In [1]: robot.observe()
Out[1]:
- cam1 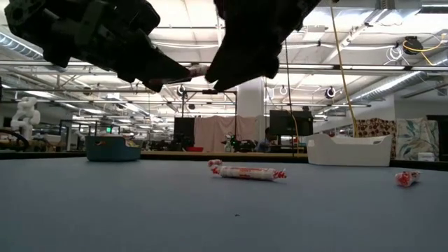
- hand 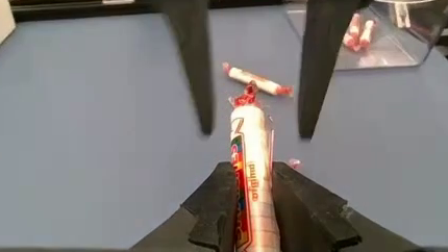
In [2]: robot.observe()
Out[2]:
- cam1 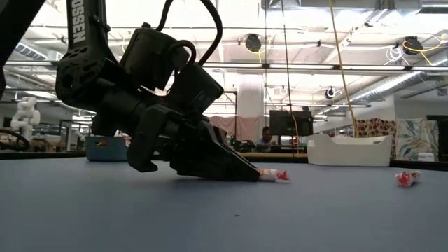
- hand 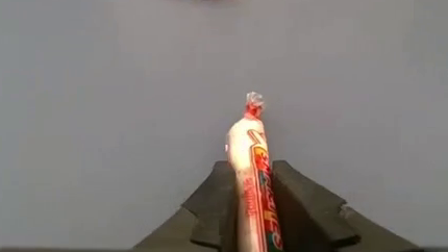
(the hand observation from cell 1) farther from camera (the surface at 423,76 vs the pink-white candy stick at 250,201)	surface at 423,76
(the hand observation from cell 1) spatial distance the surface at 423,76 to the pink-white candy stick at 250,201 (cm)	37.9
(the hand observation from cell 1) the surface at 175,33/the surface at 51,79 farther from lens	surface at 51,79
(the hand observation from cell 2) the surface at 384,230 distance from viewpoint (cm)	6.4
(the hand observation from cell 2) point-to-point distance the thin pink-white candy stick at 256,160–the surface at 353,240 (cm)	4.6
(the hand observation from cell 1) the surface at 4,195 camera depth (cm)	26.7
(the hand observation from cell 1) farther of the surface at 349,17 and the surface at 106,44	surface at 106,44
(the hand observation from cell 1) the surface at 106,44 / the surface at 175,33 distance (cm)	36.9
